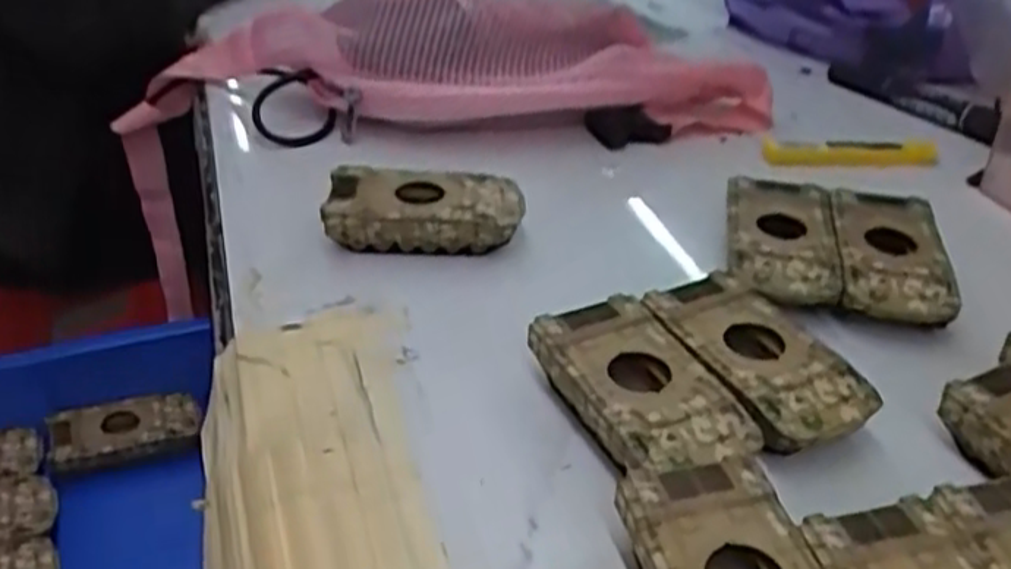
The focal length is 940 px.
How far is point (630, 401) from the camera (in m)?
0.351
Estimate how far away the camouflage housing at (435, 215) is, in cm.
46.8
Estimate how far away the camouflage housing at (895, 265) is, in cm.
44.8
